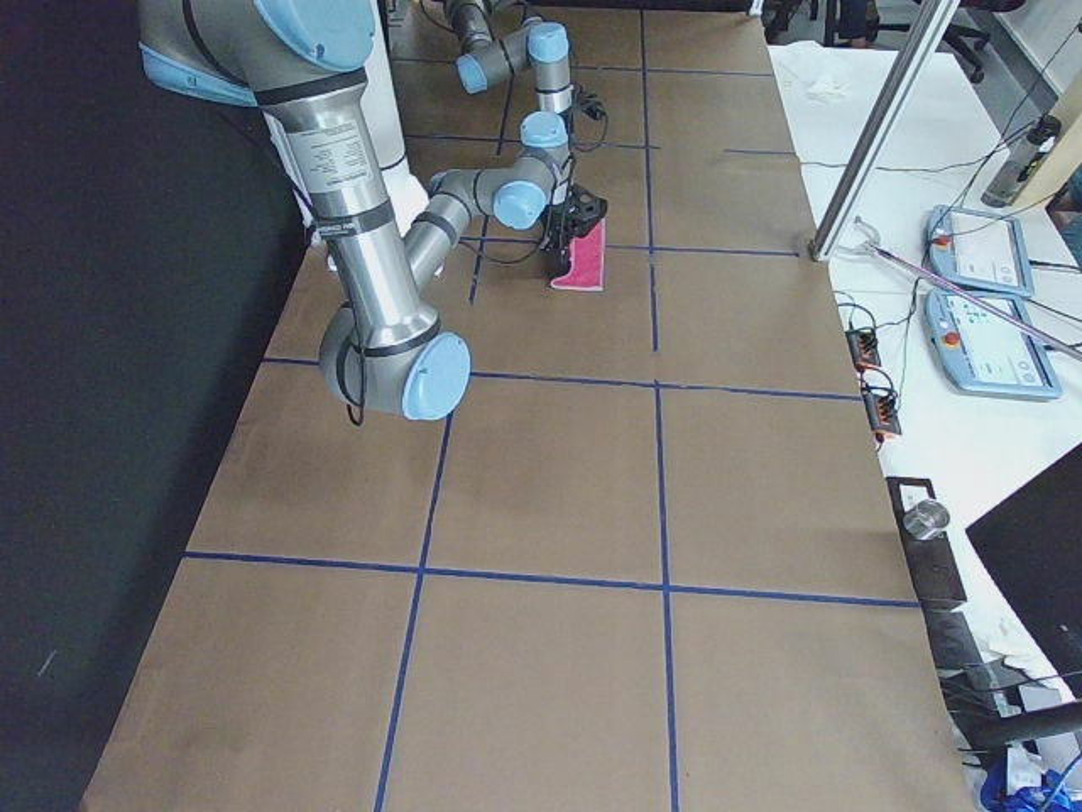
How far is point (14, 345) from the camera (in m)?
0.759
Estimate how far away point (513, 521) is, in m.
1.068
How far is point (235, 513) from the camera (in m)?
1.077
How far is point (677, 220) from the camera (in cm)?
152.1
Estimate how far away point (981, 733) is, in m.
0.958
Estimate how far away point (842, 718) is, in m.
0.898
